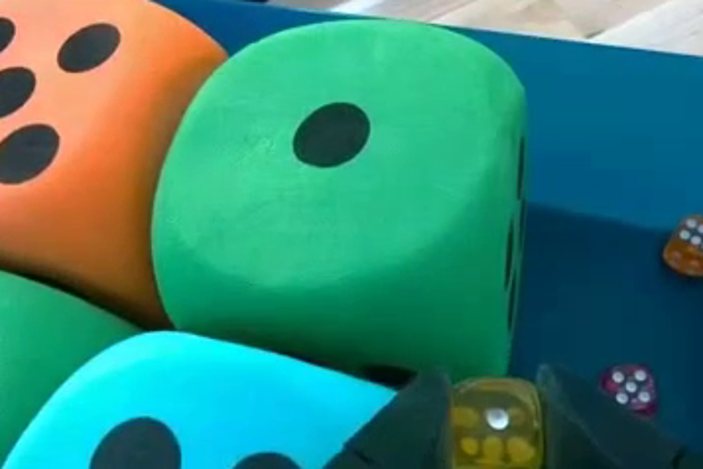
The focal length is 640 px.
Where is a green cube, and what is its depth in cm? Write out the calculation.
Pixel: (339, 201)
Edge pixels: (159, 188), (519, 203)
Size in pixels = sqrt((519 - 159)**2 + (203 - 188)**2) = 360 px
Real size ~ 7.8 cm
Depth = focal length * real size / size in pixels = 640 * 7.8 / 360 = 13.9 cm
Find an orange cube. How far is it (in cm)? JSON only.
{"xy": [24, 121], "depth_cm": 14.9}
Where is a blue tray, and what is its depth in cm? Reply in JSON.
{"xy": [672, 136], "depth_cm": 16.5}
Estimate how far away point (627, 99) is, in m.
0.161
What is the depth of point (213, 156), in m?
0.139
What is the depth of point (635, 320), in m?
0.196
